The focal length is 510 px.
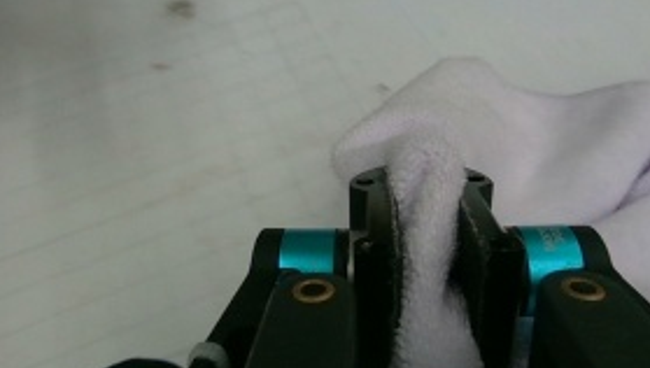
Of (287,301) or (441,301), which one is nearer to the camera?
(287,301)

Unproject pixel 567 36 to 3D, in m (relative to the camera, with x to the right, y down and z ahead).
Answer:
(0.147, -0.090, 0.296)

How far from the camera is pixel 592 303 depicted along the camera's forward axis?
0.065m

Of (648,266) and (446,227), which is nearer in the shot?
(446,227)

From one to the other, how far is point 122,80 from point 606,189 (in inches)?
10.75

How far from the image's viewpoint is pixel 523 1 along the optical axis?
12.58 inches

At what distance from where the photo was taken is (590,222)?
19.6cm

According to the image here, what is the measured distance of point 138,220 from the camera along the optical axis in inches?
10.06

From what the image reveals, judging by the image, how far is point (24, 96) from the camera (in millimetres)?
318

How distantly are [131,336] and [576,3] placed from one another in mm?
316

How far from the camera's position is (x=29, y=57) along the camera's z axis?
0.339 m

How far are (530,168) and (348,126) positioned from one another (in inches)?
3.98

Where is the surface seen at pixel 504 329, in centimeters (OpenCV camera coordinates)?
(3.0, 2.5, 8.3)

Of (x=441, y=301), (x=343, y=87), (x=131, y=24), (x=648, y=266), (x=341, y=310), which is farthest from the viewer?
(x=131, y=24)

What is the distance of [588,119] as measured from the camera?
0.221 metres

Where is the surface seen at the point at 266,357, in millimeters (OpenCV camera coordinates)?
(-7, 20, 59)

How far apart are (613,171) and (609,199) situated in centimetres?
1.2

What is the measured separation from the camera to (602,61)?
0.280 meters

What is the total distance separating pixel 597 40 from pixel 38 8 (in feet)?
1.225

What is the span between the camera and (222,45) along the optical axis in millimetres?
325

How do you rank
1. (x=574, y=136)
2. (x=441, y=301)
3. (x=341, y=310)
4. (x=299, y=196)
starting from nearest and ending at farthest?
(x=341, y=310) < (x=441, y=301) < (x=574, y=136) < (x=299, y=196)

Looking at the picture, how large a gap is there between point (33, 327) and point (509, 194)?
212mm

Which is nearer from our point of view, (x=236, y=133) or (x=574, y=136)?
(x=574, y=136)
